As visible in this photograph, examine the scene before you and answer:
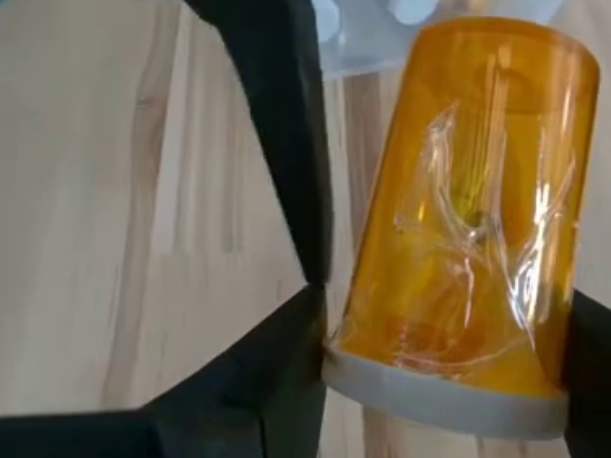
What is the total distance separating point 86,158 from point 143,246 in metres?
0.055

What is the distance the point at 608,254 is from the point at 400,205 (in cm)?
18.9

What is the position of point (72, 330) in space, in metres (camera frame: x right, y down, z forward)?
(-0.091, 0.040, 0.228)

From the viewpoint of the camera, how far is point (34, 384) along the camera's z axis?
0.720 ft

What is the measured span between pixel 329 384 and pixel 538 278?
0.039m

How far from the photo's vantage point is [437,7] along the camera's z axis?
241 millimetres

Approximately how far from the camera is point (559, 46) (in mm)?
88

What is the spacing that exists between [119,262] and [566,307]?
0.198 meters

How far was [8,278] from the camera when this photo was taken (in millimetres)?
238

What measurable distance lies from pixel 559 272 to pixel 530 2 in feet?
0.750

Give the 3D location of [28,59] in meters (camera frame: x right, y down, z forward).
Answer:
(-0.137, -0.086, 0.287)

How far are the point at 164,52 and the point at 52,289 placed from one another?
13.1cm

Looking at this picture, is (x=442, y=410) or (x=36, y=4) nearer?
(x=442, y=410)

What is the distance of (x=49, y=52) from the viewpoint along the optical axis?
0.289 meters

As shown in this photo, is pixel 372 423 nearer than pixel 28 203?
Yes

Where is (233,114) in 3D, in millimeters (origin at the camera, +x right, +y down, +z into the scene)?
(-34, -57, 269)

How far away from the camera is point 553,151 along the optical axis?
0.085 meters

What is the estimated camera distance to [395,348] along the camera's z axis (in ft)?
0.269

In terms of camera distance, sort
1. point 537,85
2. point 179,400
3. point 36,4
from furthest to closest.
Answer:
1. point 36,4
2. point 537,85
3. point 179,400

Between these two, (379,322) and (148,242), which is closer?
(379,322)

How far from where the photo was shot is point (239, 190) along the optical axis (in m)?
0.251

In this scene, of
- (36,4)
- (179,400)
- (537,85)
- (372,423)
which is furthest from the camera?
(36,4)

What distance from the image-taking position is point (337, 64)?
26.3 centimetres
